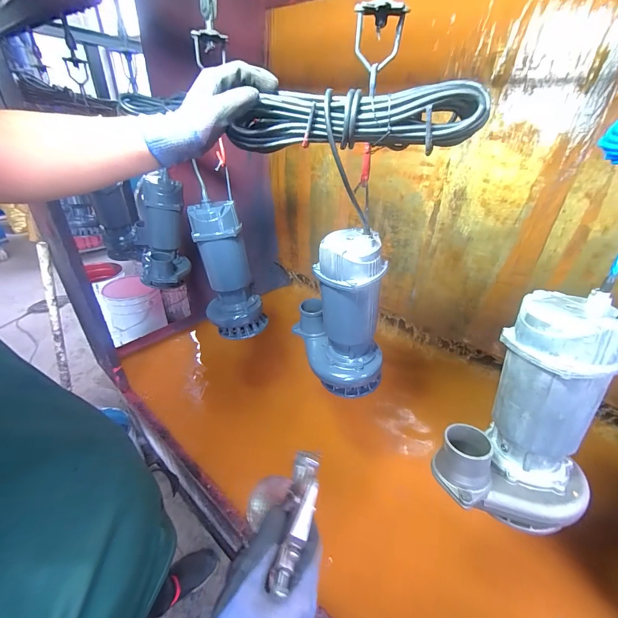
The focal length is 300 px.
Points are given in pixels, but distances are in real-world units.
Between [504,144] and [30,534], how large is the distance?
4.382 feet

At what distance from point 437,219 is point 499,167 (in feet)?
0.85

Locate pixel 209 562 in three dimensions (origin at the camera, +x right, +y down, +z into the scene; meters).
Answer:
(-0.371, 0.945, 1.111)

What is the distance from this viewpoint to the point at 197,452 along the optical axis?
122.5 centimetres

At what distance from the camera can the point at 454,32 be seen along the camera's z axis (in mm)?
997

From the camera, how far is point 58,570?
0.24 m

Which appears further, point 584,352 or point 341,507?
point 341,507

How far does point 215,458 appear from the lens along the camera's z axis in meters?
1.18

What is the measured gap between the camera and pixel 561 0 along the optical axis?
0.82m

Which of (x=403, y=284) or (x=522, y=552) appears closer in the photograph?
(x=522, y=552)

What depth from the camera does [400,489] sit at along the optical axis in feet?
3.26

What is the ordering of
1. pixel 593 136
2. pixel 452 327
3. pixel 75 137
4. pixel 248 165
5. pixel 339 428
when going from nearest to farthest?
pixel 75 137
pixel 593 136
pixel 339 428
pixel 452 327
pixel 248 165

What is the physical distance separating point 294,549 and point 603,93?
126.0 cm

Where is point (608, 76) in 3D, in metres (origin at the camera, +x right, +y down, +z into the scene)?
(0.801, -0.622, 0.798)

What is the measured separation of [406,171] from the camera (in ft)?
3.88

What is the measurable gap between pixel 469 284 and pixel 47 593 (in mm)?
1336

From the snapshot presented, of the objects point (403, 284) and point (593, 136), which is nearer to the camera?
point (593, 136)

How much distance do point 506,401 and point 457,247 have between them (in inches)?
33.19

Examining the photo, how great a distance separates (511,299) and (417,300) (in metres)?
0.39

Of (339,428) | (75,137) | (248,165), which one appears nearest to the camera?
(75,137)

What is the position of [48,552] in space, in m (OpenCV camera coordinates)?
(-0.207, 0.193, 0.237)

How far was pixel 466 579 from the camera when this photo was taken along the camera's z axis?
0.79 metres

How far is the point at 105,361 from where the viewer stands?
1.21m
